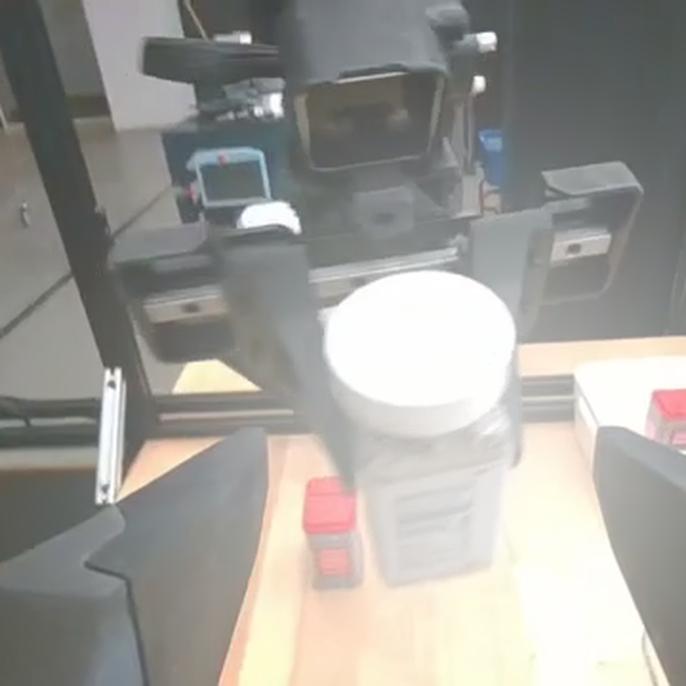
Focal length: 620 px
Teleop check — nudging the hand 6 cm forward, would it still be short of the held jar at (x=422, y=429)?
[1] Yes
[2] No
2
